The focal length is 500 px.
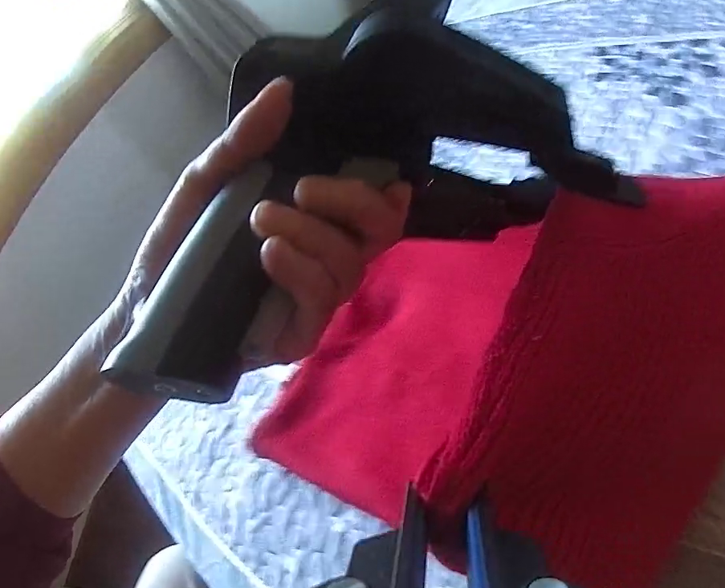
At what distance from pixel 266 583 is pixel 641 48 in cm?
62.6

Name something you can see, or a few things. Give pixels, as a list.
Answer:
- garment (643, 333)

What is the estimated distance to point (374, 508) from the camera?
268 millimetres

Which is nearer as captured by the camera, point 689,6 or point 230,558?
point 230,558

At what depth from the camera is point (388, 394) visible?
319 mm

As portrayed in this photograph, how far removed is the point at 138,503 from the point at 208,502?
1.218 m

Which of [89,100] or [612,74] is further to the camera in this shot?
[89,100]

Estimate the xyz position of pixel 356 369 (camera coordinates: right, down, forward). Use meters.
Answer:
(-0.005, 0.053, 0.347)

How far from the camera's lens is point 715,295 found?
0.607ft

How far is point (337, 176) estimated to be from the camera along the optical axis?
6.96 inches

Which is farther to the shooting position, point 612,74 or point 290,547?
point 612,74

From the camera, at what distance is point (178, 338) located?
14.3 centimetres

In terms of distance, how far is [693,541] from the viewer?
158mm

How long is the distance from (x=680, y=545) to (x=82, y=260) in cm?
154.5

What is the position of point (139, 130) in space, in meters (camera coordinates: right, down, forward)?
(-0.706, -0.530, 1.376)

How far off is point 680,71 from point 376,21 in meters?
0.391

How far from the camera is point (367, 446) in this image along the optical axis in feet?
0.981

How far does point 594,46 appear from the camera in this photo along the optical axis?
1.601ft
